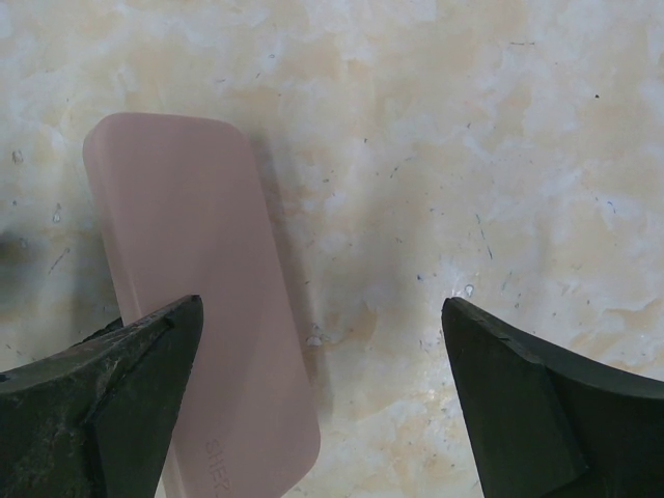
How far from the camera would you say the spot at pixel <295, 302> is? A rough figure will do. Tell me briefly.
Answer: Close to 21 cm.
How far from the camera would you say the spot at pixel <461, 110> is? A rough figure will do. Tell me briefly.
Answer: Close to 21 cm.
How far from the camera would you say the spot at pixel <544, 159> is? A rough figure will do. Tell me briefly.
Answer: Close to 21 cm.
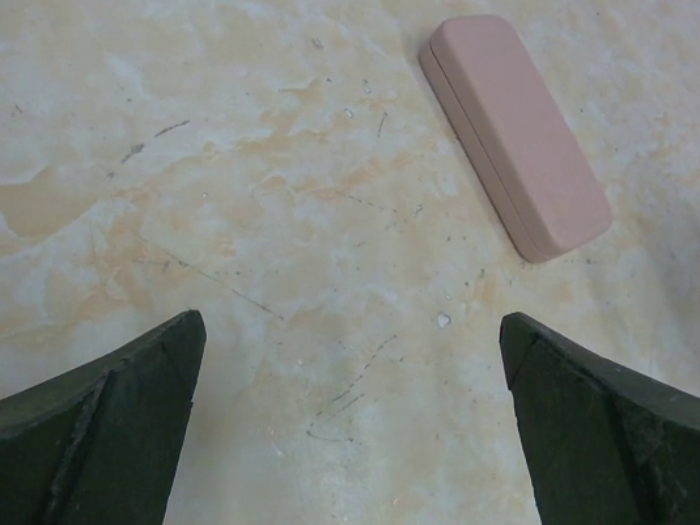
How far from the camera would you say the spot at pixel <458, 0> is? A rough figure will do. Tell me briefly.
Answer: Close to 37 cm.
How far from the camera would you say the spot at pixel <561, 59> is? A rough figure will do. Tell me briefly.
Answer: Close to 41 cm.
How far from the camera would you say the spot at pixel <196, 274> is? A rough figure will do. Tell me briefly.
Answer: Close to 23 cm.
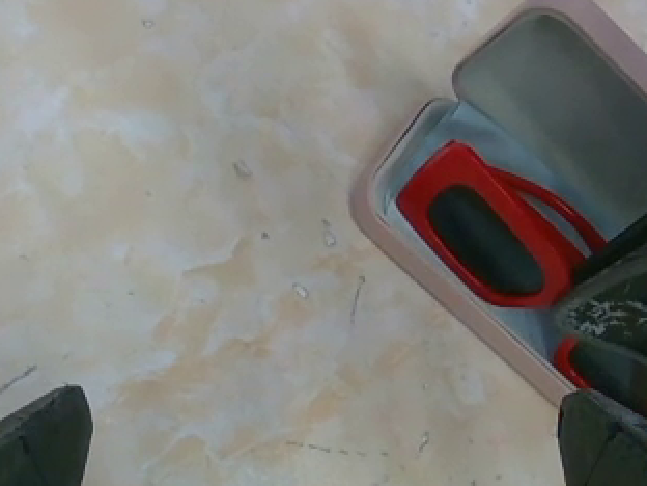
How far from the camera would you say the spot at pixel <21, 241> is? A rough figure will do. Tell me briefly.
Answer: Close to 25 cm.
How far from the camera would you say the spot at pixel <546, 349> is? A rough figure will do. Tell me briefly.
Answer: Close to 32 cm.
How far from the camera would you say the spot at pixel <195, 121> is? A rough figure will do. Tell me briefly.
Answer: Close to 29 cm.
